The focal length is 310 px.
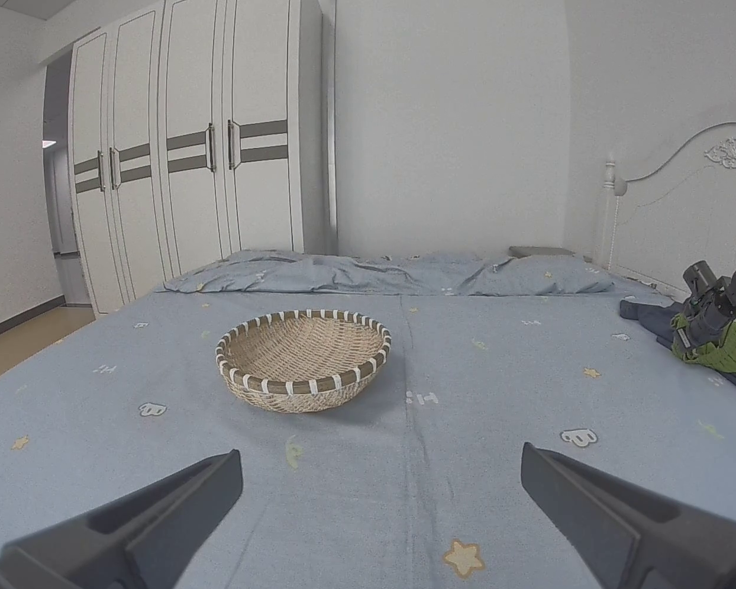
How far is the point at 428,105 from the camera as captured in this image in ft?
5.546

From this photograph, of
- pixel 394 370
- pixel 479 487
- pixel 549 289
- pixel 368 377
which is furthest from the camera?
pixel 549 289

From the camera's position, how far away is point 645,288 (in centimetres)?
92.1

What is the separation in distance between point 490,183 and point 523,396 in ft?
5.587

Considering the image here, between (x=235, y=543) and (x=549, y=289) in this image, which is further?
(x=549, y=289)

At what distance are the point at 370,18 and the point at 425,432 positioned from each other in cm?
223.2

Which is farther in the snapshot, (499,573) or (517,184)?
(517,184)

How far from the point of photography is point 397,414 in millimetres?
404

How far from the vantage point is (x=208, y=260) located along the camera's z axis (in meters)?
1.524

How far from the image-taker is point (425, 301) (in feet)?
2.849

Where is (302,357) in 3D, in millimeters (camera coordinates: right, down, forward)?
(-121, 116, 557)

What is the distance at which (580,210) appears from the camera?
1.613 metres

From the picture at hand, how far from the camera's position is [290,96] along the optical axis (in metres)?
1.265

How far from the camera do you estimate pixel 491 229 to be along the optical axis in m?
1.871

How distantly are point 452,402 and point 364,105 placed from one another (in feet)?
6.079

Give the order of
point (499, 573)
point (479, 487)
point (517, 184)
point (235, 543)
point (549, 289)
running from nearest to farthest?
point (499, 573) → point (235, 543) → point (479, 487) → point (549, 289) → point (517, 184)

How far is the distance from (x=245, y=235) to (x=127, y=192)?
31.30 inches

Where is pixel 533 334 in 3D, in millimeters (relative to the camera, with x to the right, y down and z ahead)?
(376, 89, 640)

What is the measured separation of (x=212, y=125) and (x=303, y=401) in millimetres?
1520

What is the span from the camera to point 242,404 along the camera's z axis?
42.6 centimetres

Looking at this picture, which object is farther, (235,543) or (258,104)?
(258,104)

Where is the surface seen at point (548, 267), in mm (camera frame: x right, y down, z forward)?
(636, -98, 983)

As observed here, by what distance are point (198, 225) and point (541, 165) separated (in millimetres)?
2068
